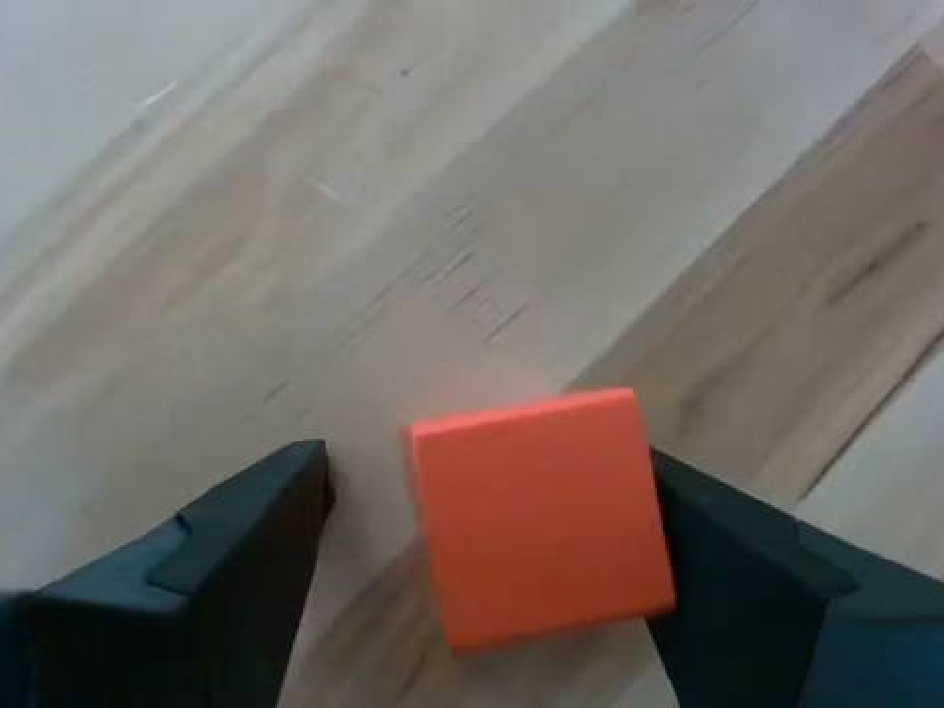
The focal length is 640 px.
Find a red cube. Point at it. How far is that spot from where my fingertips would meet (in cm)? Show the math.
Where the fingertips would meet: pixel (476, 471), depth ~ 11.0 cm
Red cube: pixel (537, 514), depth ~ 8.0 cm
Forward = object depth - fingertip depth = 8.0 - 11.0 = -3.0 cm
Right of the fingertips ~ 0.5 cm
Down from the fingertips ~ 0.0 cm
Straight-line distance = sqrt(forward**2 + right**2 + down**2) = sqrt((-3.0)**2 + 0.5**2 + 0.0**2) = 3.0 cm
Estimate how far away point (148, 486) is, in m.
0.106
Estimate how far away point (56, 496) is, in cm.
10.5
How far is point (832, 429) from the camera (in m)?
0.113
